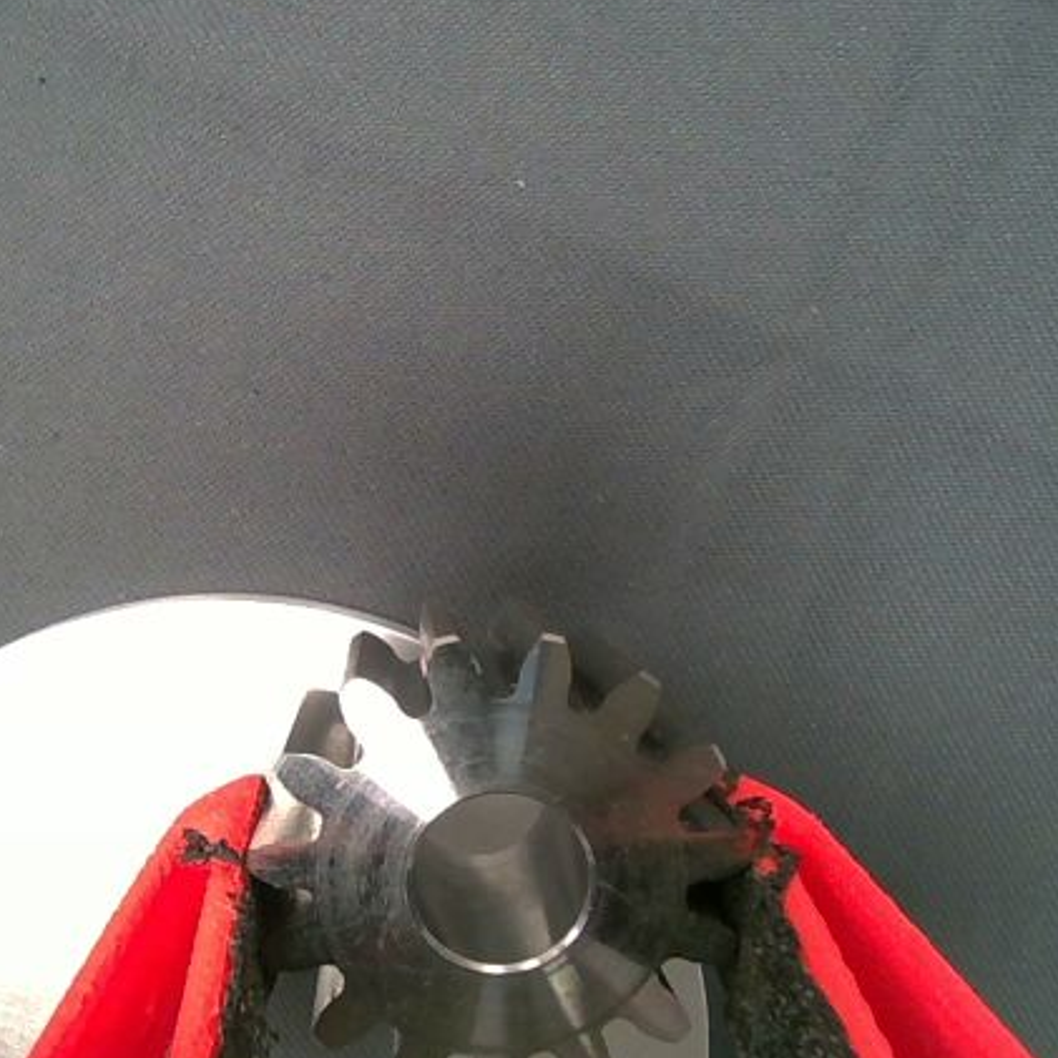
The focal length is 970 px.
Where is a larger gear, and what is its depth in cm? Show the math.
Location: (506, 765)
Endpoints: (275, 806), (729, 936)
Size in pixels = sqrt((729 - 275)^2 + (936 - 806)^2) = 472 px
Actual size ≈ 4.0 cm
Depth = focal length * actual size / size in pixels = 970 * 4.0 / 472 = 8.2 cm
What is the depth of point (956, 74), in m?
0.133
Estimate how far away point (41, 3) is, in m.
0.127
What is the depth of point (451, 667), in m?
0.081
